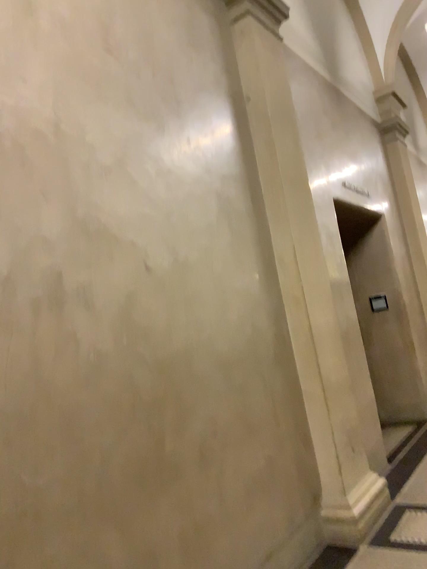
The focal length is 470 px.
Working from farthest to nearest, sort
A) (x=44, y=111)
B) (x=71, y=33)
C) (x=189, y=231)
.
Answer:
1. (x=189, y=231)
2. (x=71, y=33)
3. (x=44, y=111)

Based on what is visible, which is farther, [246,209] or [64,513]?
[246,209]

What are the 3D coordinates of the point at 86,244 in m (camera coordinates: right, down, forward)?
(-0.57, -0.15, 2.12)

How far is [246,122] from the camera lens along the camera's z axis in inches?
142

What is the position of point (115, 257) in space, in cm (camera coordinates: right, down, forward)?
(-46, -10, 225)

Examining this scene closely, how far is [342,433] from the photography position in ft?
11.4

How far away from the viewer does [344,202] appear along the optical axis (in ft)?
16.3

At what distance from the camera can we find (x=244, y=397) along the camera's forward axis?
2.89 meters

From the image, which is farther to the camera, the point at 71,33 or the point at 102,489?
the point at 71,33

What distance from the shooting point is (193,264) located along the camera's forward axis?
2.76m

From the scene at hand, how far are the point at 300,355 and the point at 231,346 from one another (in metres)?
0.75

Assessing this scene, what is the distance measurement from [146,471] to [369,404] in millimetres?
2743

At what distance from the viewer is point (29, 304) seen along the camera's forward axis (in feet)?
5.99

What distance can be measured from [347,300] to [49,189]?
3.08 m

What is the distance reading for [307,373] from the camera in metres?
3.39

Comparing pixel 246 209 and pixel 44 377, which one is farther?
pixel 246 209

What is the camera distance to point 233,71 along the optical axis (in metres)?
3.62

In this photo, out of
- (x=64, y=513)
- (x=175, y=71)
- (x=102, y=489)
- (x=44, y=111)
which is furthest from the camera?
(x=175, y=71)

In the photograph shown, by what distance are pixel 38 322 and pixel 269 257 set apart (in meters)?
2.02

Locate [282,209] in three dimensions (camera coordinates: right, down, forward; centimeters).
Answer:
(53, -52, 355)

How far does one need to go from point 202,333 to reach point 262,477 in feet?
3.18

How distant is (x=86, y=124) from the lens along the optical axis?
2275 millimetres

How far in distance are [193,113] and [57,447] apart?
86.4 inches
